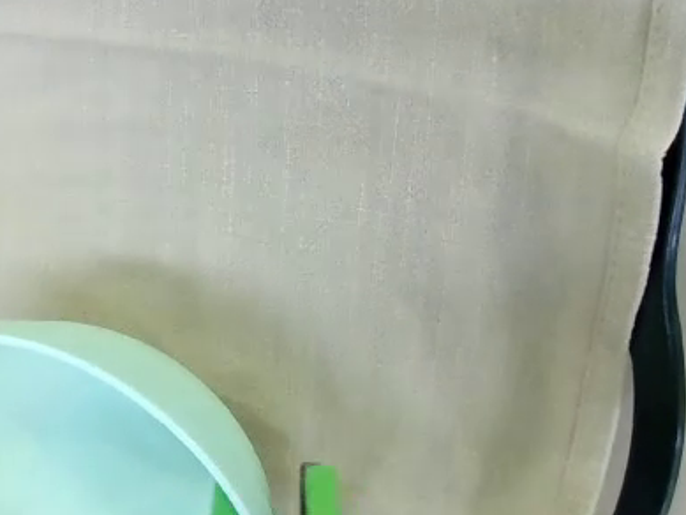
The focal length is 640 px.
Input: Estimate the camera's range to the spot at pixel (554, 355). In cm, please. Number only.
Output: 14.6
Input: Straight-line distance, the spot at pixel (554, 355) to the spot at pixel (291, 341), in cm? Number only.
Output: 6.4
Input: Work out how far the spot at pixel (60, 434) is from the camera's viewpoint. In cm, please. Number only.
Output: 15.2
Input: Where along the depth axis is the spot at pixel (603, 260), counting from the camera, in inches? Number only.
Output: 5.3
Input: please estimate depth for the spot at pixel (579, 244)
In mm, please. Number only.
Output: 137
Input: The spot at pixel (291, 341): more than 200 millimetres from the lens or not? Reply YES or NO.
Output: NO
